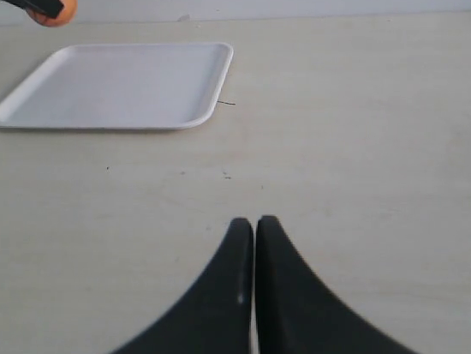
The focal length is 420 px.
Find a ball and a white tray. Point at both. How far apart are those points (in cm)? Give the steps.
Ball: at (66, 2), depth ~ 44.9 cm
White tray: at (111, 83), depth ~ 52.5 cm
Offset across the image ~ 7.9 cm
Depth offset = 52.5 - 44.9 = 7.6 cm
Total distance = sqrt(offset across the image**2 + depth offset**2) = sqrt(7.9**2 + 7.6**2) = 11.0 cm
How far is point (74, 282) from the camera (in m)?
0.30
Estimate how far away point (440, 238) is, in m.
0.31
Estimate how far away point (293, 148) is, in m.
0.40
